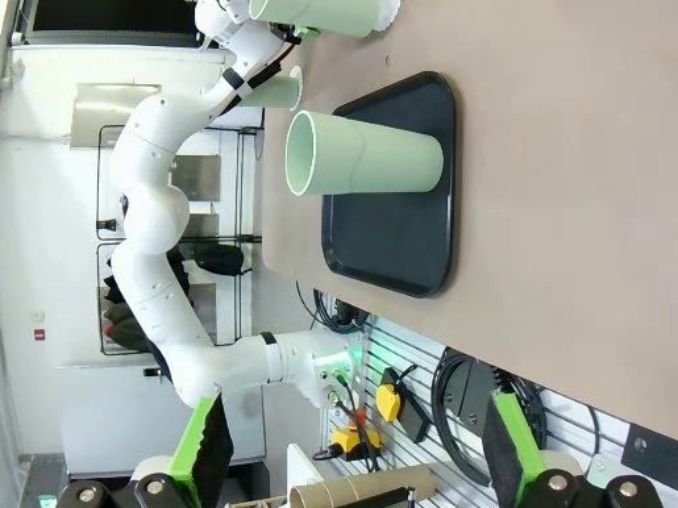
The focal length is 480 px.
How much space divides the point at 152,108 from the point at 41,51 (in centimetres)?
407.8

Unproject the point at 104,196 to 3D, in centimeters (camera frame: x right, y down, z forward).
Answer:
(-211.1, -53.2, 393.7)

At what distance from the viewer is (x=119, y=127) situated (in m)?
3.94

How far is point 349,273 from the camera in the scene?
0.72m

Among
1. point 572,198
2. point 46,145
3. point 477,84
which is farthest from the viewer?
point 46,145

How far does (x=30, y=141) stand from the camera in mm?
3640

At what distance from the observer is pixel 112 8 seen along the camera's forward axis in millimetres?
3795

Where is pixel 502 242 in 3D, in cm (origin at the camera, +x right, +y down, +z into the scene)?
(15.5, -1.1, 43.7)

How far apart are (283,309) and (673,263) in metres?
3.52

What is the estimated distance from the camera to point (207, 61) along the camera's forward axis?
13.668 feet

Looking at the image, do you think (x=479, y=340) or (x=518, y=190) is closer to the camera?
(x=518, y=190)

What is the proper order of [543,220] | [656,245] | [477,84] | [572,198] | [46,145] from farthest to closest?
1. [46,145]
2. [477,84]
3. [543,220]
4. [572,198]
5. [656,245]

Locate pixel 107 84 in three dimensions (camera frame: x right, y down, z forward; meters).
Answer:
(-2.125, -1.572, 3.851)

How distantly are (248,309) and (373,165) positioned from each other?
13.762ft

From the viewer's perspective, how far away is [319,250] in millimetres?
853

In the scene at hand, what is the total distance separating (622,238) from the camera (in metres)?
0.32

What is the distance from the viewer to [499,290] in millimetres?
441

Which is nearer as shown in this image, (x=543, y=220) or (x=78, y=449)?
(x=543, y=220)

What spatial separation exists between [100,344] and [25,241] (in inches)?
46.91

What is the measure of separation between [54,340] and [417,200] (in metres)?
4.35

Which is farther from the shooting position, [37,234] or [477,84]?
[37,234]

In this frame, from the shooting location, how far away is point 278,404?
13.478ft

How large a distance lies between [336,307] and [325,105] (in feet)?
1.45
